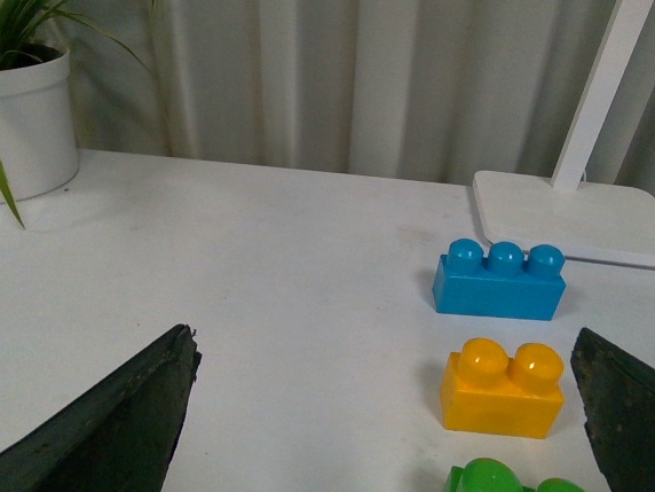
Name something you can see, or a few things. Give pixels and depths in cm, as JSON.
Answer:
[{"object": "potted plant", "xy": [16, 114], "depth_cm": 45.1}, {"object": "yellow block", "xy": [503, 387], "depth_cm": 26.4}]

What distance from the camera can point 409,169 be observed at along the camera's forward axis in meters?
0.665

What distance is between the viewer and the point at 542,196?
0.534 meters

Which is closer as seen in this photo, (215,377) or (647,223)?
(215,377)

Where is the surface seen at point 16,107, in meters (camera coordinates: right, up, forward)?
(-0.301, 0.134, 0.448)

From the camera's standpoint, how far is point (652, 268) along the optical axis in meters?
0.447

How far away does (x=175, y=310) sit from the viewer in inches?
14.62

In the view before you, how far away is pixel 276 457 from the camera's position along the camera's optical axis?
0.870 feet

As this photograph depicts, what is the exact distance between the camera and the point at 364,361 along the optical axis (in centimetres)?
33.1

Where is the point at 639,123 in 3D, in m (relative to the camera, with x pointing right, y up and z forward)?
(0.410, 0.161, 0.592)

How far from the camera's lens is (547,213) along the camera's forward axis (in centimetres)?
49.8

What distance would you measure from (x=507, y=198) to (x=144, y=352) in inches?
19.91

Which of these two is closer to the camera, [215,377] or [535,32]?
[215,377]

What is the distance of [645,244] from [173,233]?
478 millimetres

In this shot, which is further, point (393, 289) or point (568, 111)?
point (568, 111)

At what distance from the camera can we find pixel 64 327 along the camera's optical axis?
0.350 meters

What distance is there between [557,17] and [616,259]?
28.5cm

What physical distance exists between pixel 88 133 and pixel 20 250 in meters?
0.318
